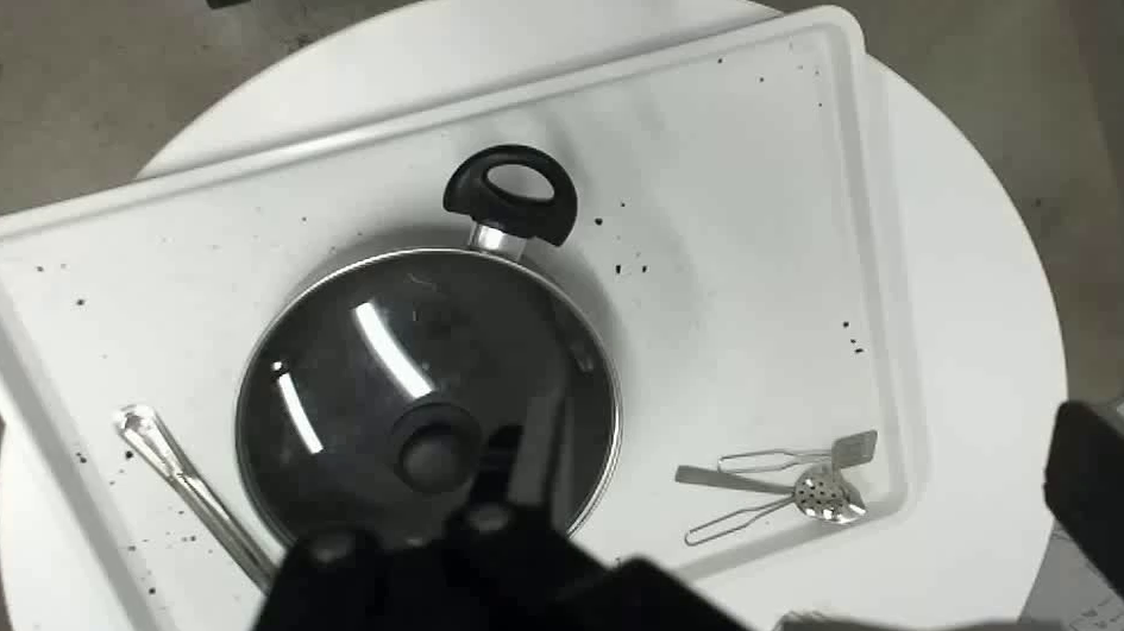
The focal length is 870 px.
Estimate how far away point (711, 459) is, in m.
0.745
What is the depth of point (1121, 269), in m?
1.614
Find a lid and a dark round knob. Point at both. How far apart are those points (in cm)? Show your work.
Lid: pixel (437, 344), depth ≈ 62.4 cm
Dark round knob: pixel (437, 459), depth ≈ 58.8 cm
Offset across the image ≈ 7.8 cm
Depth offset = 62.4 − 58.8 = 3.6 cm
Straight-line distance = √(offset across the image² + depth offset²) = √(7.8² + 3.6²) = 8.6 cm
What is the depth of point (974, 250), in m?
0.717
